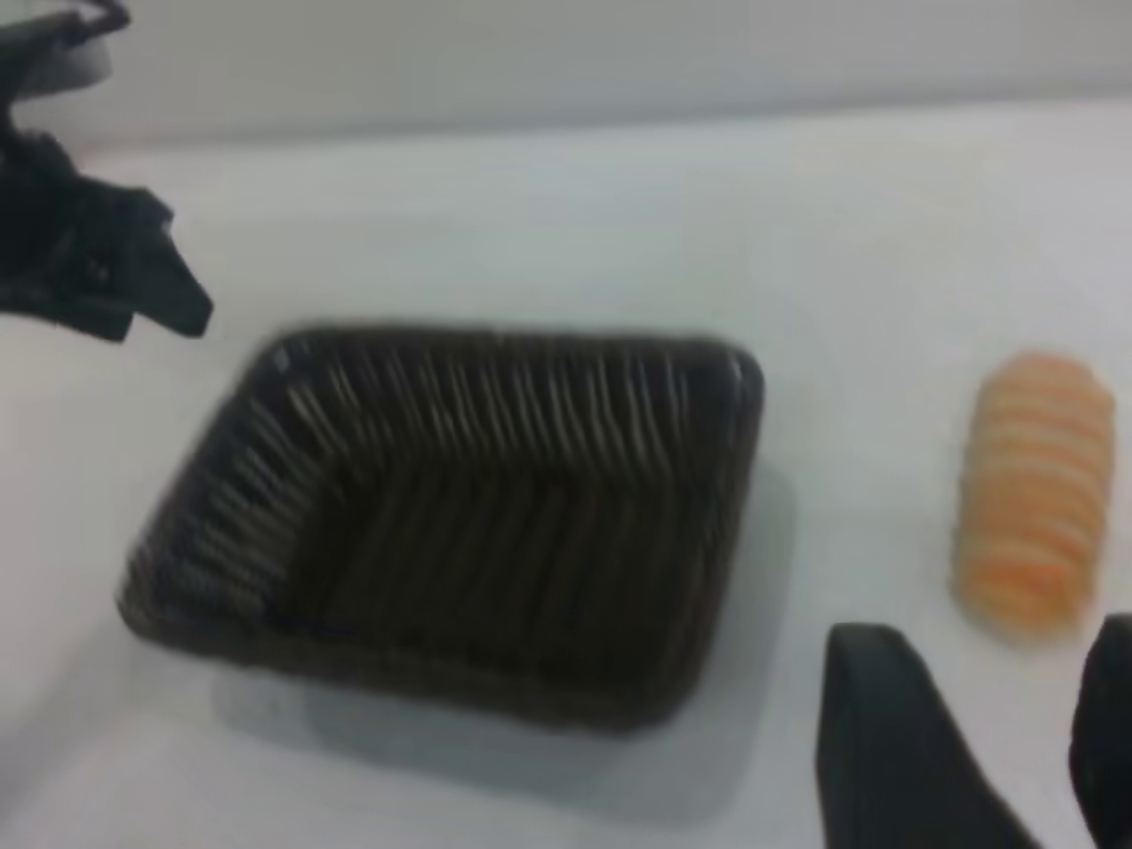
(1) Where in 3D space is the bread, relative to the camera? Use the camera axes x forward, y left, z up and give the answer in cm.
Solution: [47.4, -20.9, -3.4]
